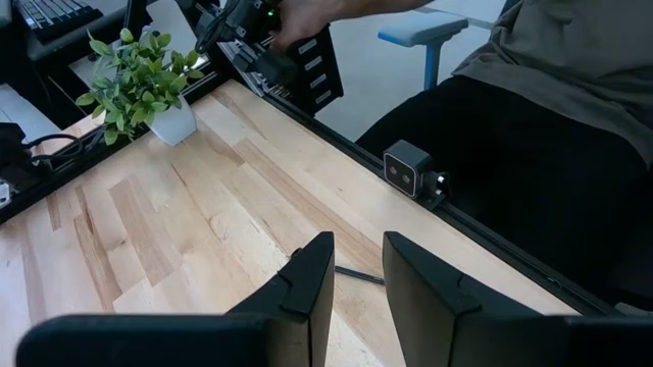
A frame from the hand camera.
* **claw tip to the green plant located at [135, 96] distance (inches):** 18
